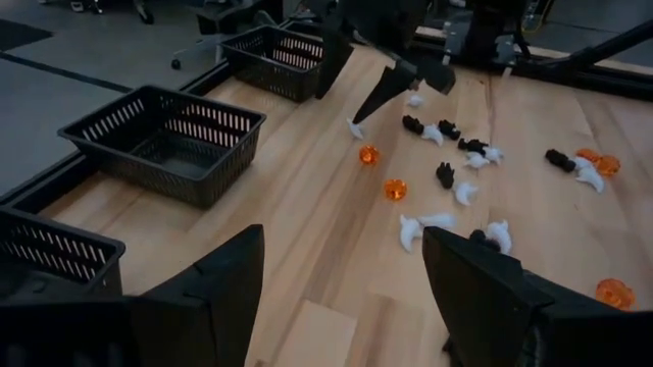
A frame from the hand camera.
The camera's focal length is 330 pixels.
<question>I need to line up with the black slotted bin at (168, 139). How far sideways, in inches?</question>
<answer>7.7 inches left.</answer>
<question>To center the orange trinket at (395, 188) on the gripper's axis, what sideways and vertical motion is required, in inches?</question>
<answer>2.2 inches right / 2.4 inches down.</answer>
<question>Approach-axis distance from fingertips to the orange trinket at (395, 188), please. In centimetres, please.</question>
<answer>21.8 centimetres.</answer>
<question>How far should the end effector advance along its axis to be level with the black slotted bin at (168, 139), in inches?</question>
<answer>11.0 inches.</answer>
